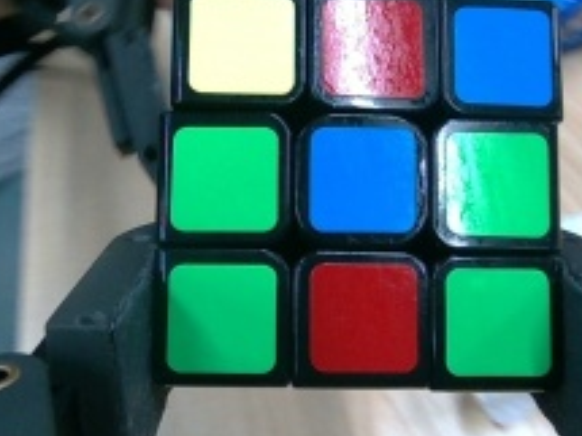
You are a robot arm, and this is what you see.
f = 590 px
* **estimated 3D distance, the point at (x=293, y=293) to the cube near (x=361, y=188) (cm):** 2
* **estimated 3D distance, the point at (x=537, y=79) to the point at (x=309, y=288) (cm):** 5
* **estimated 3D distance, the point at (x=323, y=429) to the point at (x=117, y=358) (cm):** 15
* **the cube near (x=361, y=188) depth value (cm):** 9
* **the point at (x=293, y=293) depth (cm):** 8
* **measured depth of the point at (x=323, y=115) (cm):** 9
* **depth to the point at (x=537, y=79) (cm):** 9
